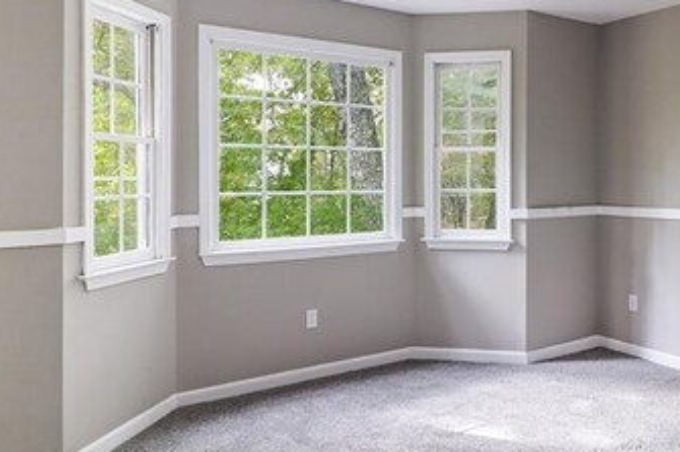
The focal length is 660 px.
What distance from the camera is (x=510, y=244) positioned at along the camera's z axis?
449 centimetres

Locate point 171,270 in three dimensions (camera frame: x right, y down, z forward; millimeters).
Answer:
(-910, 234, 3922)

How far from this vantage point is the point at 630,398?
3748mm

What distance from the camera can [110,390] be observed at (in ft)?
11.3

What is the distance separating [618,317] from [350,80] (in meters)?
2.59

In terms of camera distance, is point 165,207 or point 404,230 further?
point 404,230

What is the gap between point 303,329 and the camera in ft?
14.2

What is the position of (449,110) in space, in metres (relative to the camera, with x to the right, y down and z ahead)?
(0.78, -0.82, 4.61)

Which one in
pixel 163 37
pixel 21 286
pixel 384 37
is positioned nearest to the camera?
pixel 21 286

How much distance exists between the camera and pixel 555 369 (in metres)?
4.35

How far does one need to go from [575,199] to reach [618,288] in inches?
28.7

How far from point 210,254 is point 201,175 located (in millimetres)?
457

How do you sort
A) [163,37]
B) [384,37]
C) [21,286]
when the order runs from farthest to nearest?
1. [384,37]
2. [163,37]
3. [21,286]

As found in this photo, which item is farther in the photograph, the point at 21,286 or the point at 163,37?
the point at 163,37

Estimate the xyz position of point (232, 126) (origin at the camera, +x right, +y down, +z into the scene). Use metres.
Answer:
(-0.63, -0.61, 4.10)

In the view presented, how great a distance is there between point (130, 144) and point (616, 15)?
329 cm

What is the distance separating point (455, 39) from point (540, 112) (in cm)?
79

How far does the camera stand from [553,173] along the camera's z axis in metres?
4.55

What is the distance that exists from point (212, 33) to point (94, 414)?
6.82 feet

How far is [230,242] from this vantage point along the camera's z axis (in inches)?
163

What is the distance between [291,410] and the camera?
12.6 ft

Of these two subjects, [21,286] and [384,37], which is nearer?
[21,286]

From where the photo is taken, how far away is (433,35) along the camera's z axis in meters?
4.52
